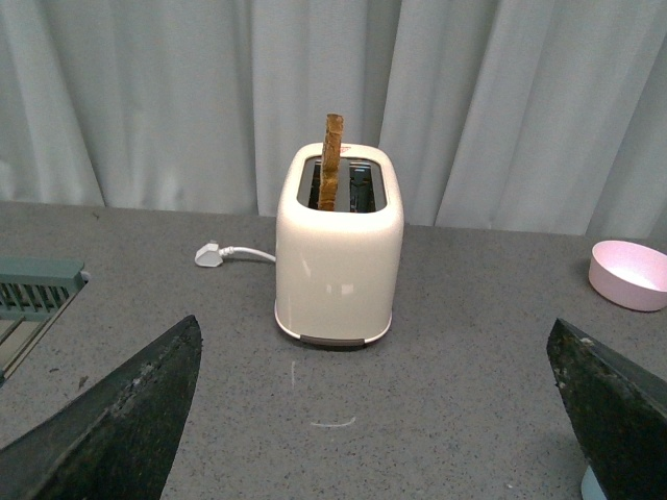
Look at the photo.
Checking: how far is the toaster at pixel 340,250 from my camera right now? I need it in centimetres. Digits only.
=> 38.9
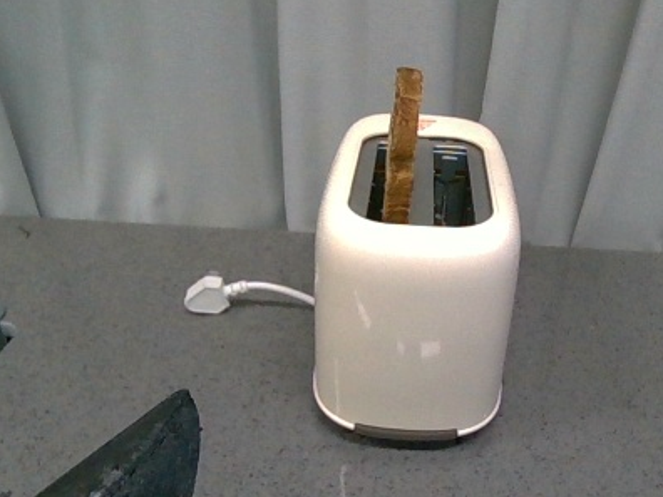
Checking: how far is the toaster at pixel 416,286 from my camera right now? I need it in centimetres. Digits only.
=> 38.3
